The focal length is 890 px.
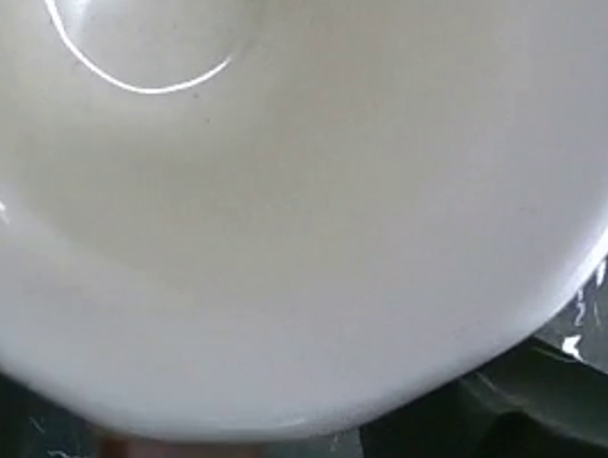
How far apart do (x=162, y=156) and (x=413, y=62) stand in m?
0.029

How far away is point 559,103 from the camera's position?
0.088 metres

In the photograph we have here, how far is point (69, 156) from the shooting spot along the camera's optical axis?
0.090 meters

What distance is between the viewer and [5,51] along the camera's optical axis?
0.290 ft

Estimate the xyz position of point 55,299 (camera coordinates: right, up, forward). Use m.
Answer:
(-0.023, -0.007, 0.083)

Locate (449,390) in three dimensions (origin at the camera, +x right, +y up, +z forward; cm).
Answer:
(1.4, -1.5, 9.0)

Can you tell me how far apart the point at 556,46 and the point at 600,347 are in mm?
157

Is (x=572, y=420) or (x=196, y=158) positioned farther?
(x=196, y=158)

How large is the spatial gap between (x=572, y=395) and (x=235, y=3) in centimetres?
5.6

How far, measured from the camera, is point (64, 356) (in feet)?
0.268

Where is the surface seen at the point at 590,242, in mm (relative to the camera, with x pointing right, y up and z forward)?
(27, -1, 87)

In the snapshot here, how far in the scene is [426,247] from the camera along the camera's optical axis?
9.0 centimetres

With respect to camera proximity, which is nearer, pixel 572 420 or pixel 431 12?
pixel 572 420

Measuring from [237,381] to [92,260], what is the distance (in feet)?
0.059

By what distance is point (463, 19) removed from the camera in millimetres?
92

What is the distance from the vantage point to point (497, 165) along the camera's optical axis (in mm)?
89

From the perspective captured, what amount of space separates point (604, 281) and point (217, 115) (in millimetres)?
151

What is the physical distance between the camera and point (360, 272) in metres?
0.090

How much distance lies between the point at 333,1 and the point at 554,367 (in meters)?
0.045

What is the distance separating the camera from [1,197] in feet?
0.271
